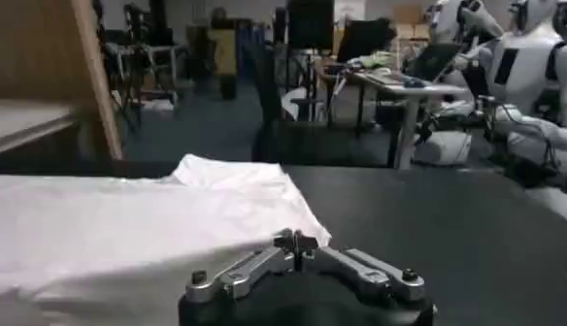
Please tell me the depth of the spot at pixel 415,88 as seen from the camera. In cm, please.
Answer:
153.7 cm.
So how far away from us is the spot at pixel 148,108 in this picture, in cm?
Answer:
452.0 cm.
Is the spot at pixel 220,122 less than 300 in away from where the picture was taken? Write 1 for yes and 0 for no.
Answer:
1
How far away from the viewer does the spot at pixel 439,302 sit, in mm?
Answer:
305 mm.
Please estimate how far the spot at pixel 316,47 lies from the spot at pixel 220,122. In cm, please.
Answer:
213.5 cm.
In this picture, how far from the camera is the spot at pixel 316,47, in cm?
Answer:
225.2 cm.
